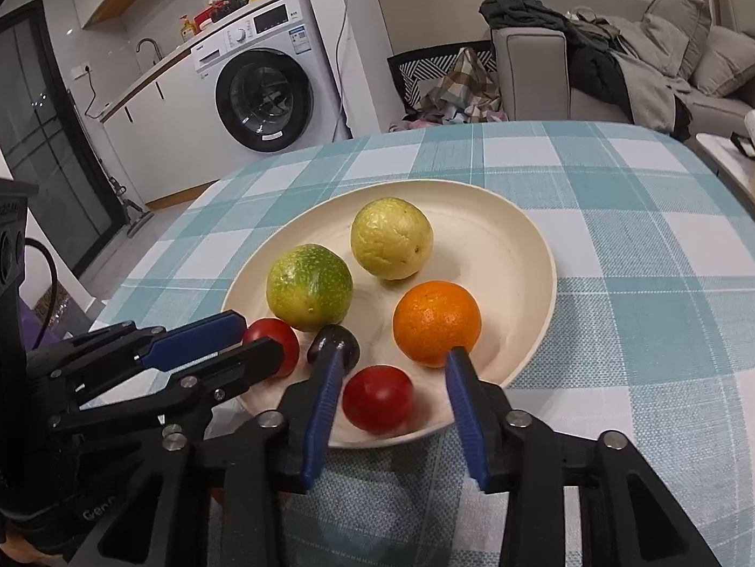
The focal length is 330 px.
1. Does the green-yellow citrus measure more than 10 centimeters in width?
no
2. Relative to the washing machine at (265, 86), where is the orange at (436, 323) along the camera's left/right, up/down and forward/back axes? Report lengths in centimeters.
right: 55.2 centimeters, down: 81.1 centimeters, back: 101.7 centimeters
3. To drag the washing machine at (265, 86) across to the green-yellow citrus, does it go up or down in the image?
down
